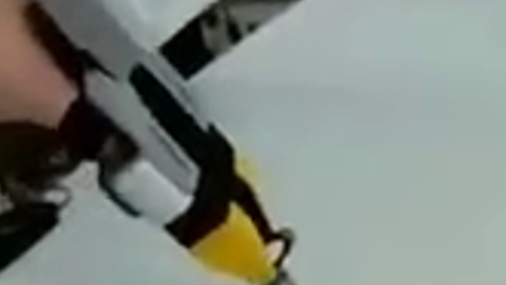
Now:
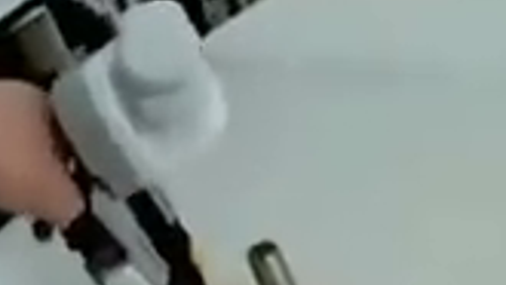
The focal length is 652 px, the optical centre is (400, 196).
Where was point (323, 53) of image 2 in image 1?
[324, 79]
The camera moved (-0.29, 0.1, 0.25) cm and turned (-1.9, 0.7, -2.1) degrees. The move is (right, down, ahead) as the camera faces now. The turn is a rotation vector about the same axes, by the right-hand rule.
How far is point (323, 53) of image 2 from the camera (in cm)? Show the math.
Match in image 1: (324, 79)
Lens distortion: small
With the camera's turn undone = (324, 79) rotated by (1.9, -0.7, 2.1) degrees = (320, 53)
Disparity in x = 320 - 323 = -3 px, too small to triangulate
Depth by eye ~ 70.4 cm
